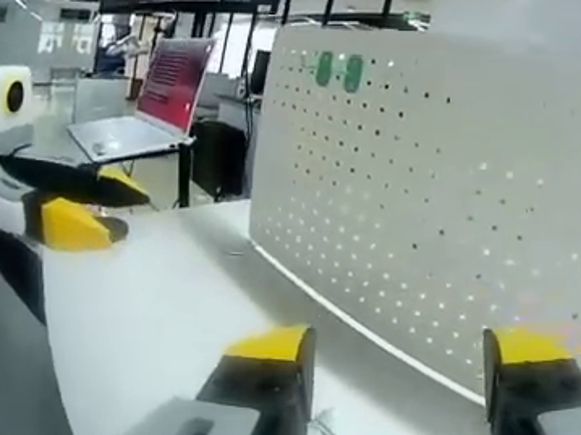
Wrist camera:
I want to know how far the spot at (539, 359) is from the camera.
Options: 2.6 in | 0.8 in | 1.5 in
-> 2.6 in
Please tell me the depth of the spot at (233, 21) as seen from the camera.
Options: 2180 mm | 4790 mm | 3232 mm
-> 4790 mm
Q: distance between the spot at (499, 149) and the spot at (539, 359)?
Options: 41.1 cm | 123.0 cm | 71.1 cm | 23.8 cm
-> 23.8 cm
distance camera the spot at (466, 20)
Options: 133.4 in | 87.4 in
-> 87.4 in
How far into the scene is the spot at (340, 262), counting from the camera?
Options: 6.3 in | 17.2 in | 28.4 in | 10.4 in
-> 17.2 in
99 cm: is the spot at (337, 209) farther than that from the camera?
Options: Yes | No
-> No
